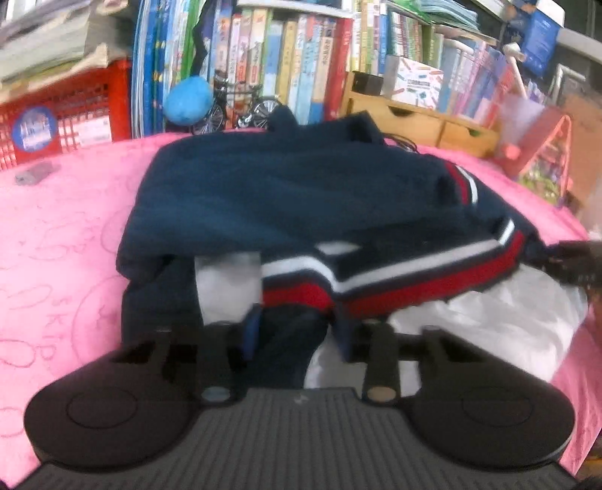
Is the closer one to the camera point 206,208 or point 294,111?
point 206,208

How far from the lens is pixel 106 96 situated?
297 mm

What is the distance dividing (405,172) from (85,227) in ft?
1.180

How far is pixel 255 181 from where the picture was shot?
0.805 feet

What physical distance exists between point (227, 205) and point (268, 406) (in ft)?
0.617

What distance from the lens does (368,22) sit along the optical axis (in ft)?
1.344

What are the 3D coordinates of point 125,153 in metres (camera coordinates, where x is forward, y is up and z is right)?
(0.321, 0.126, -0.242)

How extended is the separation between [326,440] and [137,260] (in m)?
0.161

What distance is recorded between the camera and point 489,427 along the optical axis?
1.62 inches

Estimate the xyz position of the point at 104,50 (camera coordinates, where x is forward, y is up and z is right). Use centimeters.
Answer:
(21.1, 23.1, -23.3)

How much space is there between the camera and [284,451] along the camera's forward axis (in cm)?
4.4

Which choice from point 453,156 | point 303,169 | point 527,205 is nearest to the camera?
point 303,169

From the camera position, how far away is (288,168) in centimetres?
27.5

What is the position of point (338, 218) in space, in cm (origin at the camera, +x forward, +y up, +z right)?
(22.8, 2.2, 3.1)

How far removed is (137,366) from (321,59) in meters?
0.514

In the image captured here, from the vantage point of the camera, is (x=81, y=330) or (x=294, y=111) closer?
(x=81, y=330)

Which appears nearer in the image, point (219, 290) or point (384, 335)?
point (384, 335)

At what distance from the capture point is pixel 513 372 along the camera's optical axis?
0.056 metres

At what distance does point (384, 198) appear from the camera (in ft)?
0.872

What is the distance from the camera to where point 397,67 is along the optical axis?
43.8 centimetres

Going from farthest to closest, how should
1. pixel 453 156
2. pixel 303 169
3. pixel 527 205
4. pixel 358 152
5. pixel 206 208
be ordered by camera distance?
pixel 453 156 → pixel 527 205 → pixel 358 152 → pixel 303 169 → pixel 206 208

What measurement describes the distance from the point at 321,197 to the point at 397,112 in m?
0.363

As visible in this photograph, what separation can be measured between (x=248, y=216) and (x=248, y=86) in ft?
1.048
